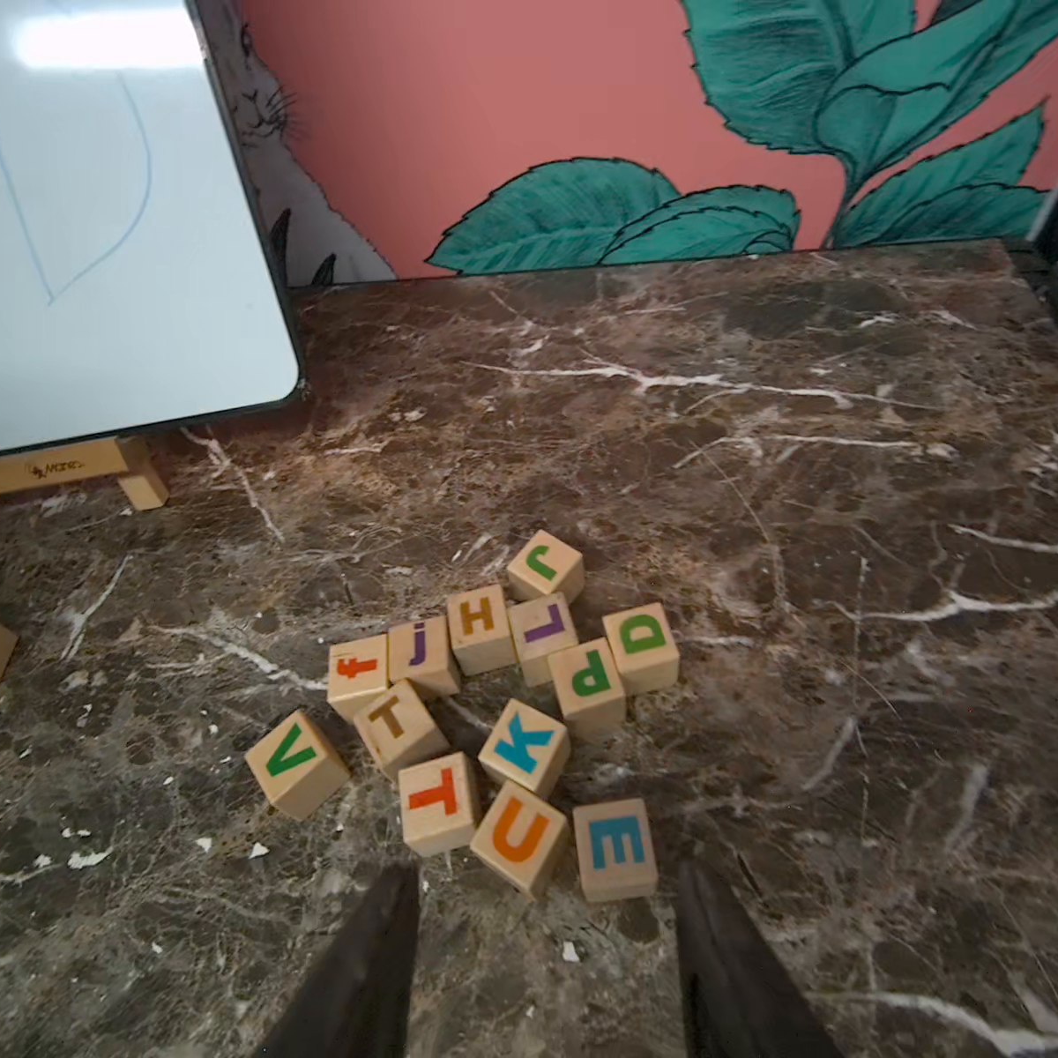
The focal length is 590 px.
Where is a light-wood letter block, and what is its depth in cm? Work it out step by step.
Position in the image: (295, 765)
Edges: (268, 735), (323, 800)
Size in the image = sqrt((323 - 268)^2 + (800 - 735)^2) = 85 px
Physical size ≈ 3.8 cm
Depth = focal length * physical size / size in the image = 590 * 3.8 / 85 = 26.4 cm
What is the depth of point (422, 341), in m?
0.487
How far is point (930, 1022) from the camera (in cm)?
21.7
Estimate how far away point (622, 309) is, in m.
0.479
